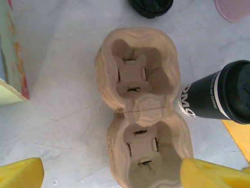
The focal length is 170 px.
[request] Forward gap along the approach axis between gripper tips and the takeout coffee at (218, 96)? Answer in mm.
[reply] ~138 mm
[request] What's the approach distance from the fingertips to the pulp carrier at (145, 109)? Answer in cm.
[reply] ~11.5 cm
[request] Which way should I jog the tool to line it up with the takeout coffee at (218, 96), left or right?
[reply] right
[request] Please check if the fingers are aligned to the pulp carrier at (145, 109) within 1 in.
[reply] no
